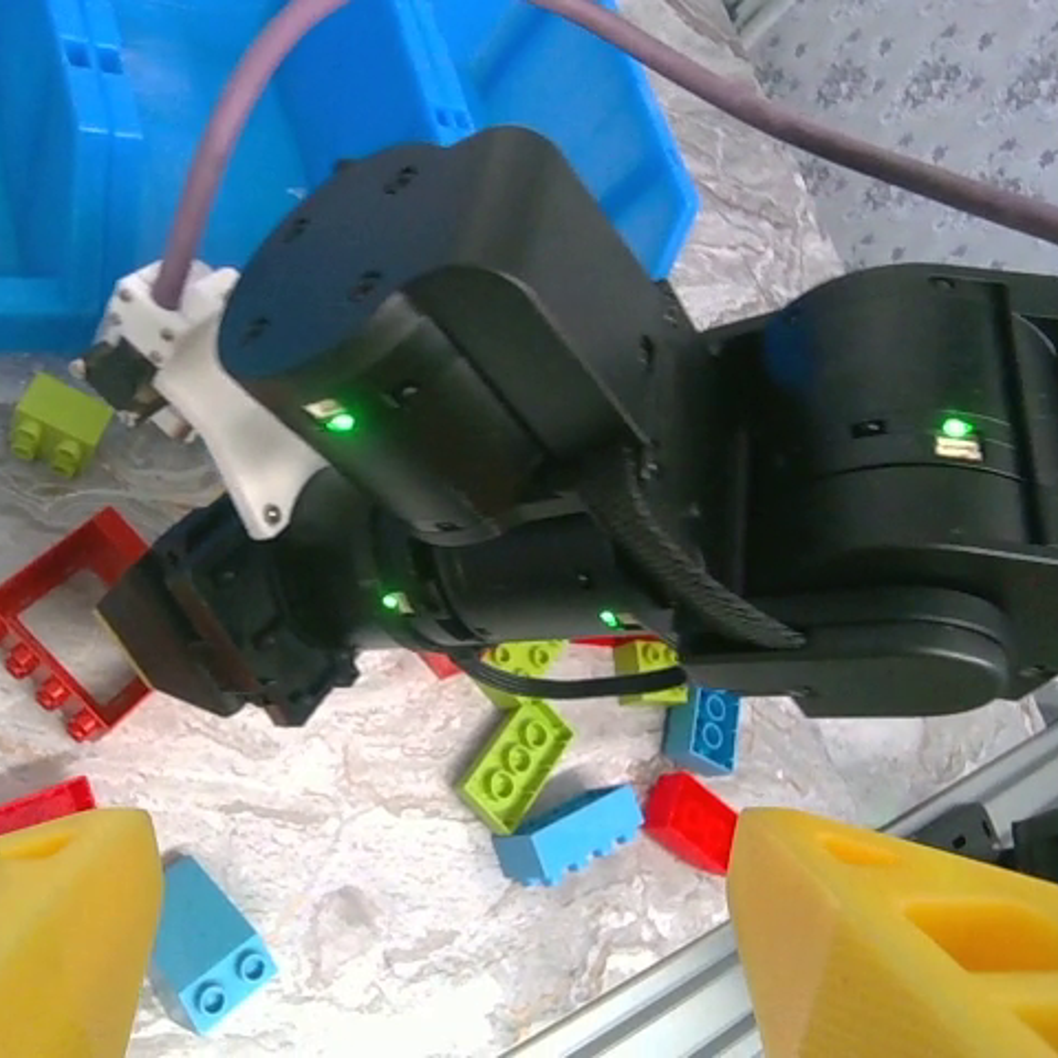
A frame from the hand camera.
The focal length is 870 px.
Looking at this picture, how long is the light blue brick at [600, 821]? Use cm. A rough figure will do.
7 centimeters end to end.
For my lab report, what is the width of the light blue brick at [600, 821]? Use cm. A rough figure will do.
Around 3 centimeters, I'd say.
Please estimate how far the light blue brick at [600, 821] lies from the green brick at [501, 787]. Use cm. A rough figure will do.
The distance is about 5 centimeters.
